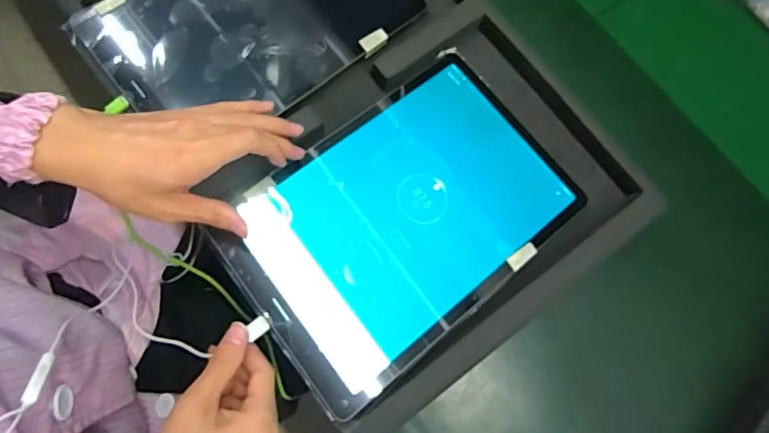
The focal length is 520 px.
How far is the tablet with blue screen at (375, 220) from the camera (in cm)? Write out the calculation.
Endpoints: (274, 332), (515, 122)
True size ~ 24.3 cm
Size in the image = sqrt((515 - 274)**2 + (332 - 122)**2) = 320 px
Distance = focal length * true size / size in the image = 520 * 24.3 / 320 = 39.5 cm
